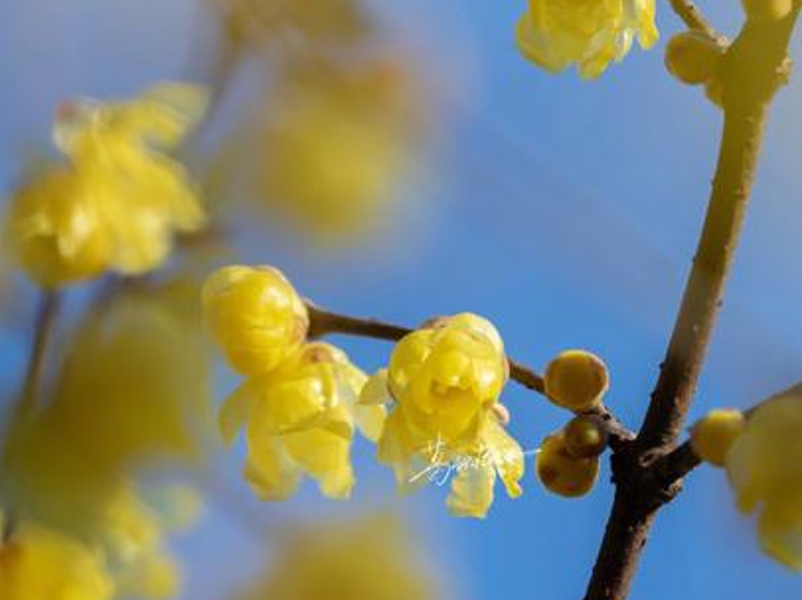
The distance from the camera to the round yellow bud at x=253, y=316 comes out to 337 mm.
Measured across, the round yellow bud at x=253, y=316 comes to 15 mm.
